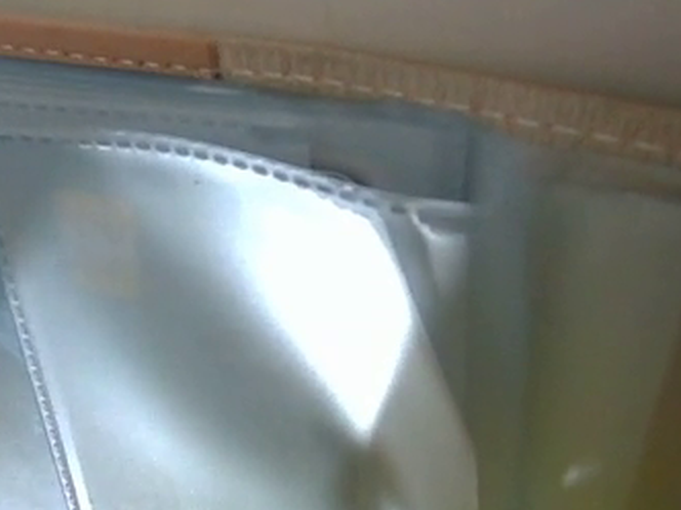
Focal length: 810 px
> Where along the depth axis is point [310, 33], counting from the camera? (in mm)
roughly 71 millimetres
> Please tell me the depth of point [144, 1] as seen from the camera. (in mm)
roughly 78 millimetres
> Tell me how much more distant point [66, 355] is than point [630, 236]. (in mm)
roughly 37 millimetres
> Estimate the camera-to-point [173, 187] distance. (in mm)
roughly 77 millimetres
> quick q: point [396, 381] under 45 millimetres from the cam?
no
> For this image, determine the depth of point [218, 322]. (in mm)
roughly 82 millimetres
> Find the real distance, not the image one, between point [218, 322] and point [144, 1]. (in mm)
roughly 32 millimetres
